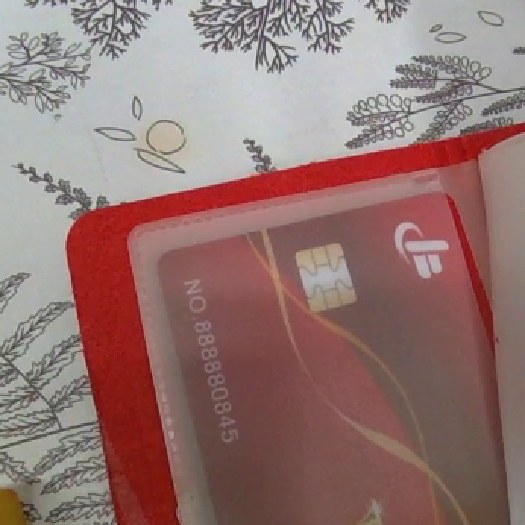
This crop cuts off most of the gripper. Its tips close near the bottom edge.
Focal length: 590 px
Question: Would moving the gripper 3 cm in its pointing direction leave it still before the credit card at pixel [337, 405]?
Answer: No.

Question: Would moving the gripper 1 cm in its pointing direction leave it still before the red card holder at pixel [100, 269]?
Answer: Yes.

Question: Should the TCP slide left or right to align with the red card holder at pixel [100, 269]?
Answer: Left.

